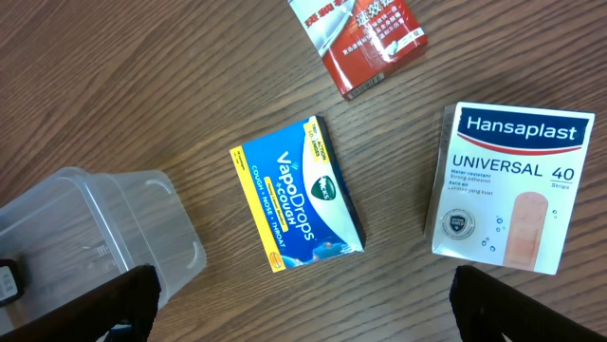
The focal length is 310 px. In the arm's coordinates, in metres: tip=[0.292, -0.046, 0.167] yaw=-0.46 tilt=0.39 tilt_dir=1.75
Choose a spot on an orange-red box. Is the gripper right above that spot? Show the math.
Orange-red box: at (365, 32)
Spot straight below the gripper: (349, 189)
Error right in the image ≈ 0.011 m
Error up in the image ≈ 0.118 m
Image right, in the arm's axes = (cos(yaw), sin(yaw)) = (cos(-0.46), sin(-0.46)) = (0.896, -0.444)
Image up, in the arm's axes = (-sin(yaw), cos(yaw)) = (0.444, 0.896)
Move = error right * image right + error up * image up = 0.011 * (0.896, -0.444) + 0.118 * (0.444, 0.896) = (0.062, 0.101) m
Target = tip + move = (0.292, -0.046) + (0.062, 0.101) = (0.354, 0.055) m
Length of the move = sqrt(0.062^2 + 0.101^2) = 0.119 m
Lined up (within 0.02 m)? 0.119 >= 0.02, so no
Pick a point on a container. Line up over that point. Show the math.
Container: at (100, 223)
Spot straight below the gripper: (349, 189)
Error right in the image ≈ -0.166 m
Error up in the image ≈ -0.017 m
Image right, in the arm's axes = (cos(yaw), sin(yaw)) = (cos(-0.46), sin(-0.46)) = (0.896, -0.444)
Image up, in the arm's axes = (-sin(yaw), cos(yaw)) = (0.444, 0.896)
Move = error right * image right + error up * image up = -0.166 * (0.896, -0.444) + (-0.017) * (0.444, 0.896) = (-0.156, 0.058) m
Target = tip + move = (0.292, -0.046) + (-0.156, 0.058) = (0.136, 0.012) m
Length of the move = sqrt((-0.156)^2 + 0.058^2) = 0.166 m
Already lined up (within 0.02 m)? 0.166 >= 0.02, so no
